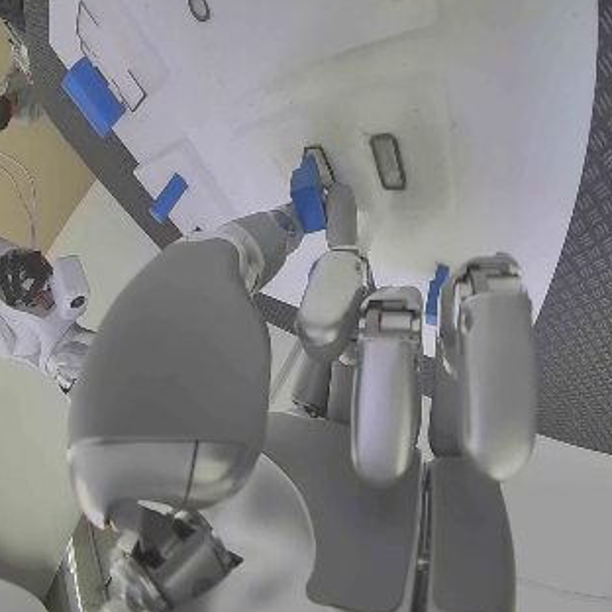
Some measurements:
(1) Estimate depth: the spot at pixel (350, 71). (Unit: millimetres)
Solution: around 82 millimetres
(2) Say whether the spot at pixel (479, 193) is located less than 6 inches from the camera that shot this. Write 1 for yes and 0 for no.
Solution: 1
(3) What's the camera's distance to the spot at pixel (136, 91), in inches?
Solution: around 4.8 inches
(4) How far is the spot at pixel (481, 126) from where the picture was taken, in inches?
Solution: around 2.9 inches
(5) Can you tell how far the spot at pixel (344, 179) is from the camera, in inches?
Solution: around 4.9 inches
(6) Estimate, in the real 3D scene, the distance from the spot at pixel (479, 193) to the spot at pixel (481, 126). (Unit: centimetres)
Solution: around 2.6 centimetres
